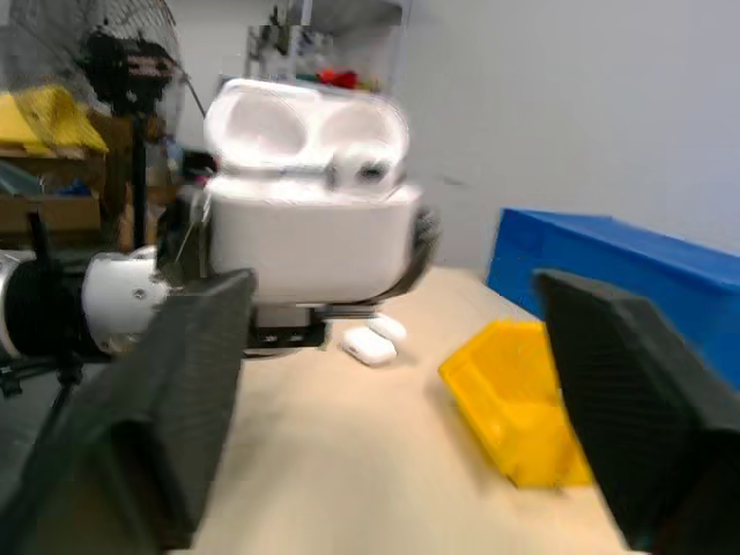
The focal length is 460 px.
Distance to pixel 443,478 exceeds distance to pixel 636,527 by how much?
roughly 24.0cm
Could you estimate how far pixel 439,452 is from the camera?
roughly 33.0cm
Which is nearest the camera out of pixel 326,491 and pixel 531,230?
pixel 326,491
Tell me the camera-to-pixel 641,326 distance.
roughly 6.7cm
